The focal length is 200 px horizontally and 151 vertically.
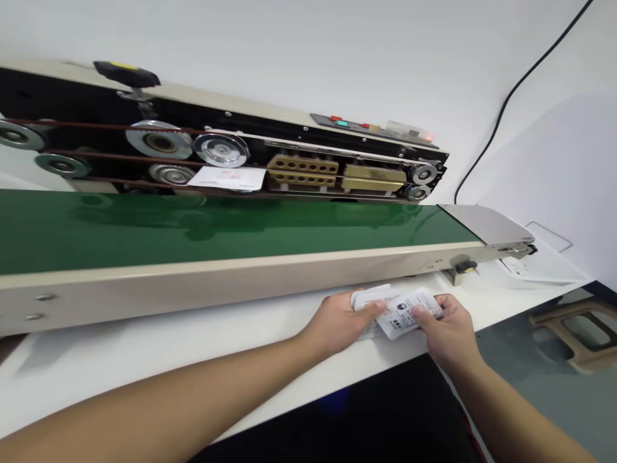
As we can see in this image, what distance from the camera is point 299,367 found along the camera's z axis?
225 mm

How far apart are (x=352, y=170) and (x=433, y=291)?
327 mm

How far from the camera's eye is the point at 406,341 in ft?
0.851

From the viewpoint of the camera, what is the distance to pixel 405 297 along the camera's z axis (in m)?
0.254

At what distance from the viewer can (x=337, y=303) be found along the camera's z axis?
26.0 centimetres

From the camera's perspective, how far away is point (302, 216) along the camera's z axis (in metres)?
0.399

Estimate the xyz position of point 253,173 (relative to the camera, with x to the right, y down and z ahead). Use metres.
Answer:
(-0.063, -0.095, 0.295)

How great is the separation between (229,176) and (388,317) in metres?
0.305

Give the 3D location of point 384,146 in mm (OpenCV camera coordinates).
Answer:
(128, -195, 335)

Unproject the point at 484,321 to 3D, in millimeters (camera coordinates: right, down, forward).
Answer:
(320, 229, 300)

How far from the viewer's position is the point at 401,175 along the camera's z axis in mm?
321

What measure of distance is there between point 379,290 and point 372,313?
0.042m

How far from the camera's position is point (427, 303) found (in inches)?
9.67

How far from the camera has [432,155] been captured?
340 millimetres

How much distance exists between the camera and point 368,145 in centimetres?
34.4
